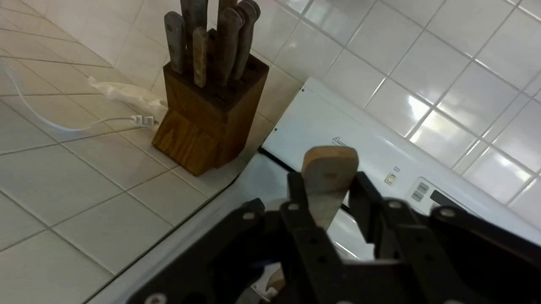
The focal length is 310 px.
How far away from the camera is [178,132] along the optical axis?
20.42 inches

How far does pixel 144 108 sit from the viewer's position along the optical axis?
0.59m

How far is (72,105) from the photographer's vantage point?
50.3 cm

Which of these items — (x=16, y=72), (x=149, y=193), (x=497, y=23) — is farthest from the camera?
(x=497, y=23)

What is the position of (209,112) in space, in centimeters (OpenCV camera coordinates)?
(-9.3, -6.1, 45.1)

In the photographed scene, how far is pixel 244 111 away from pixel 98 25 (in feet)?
1.60

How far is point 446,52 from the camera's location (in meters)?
0.61

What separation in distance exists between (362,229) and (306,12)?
1.963 ft

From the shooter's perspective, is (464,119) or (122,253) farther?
(464,119)

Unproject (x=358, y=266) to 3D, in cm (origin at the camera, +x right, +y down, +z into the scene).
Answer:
(2.6, 3.4, 9.3)

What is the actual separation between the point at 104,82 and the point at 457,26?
69.3 cm

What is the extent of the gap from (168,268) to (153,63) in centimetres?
72.6

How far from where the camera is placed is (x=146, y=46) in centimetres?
72.0

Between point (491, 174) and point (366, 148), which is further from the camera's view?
point (491, 174)

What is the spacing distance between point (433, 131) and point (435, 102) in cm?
6.1

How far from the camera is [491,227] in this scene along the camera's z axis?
0.359 ft

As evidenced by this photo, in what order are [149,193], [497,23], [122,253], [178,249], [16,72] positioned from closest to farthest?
[122,253], [178,249], [149,193], [16,72], [497,23]

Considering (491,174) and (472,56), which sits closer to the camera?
(472,56)

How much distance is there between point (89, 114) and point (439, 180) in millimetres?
618

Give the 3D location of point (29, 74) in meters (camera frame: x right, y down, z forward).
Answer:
(-0.398, -0.130, 0.508)

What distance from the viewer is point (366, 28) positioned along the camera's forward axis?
2.068 feet

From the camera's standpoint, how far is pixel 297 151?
1.957ft

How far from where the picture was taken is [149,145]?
532 mm
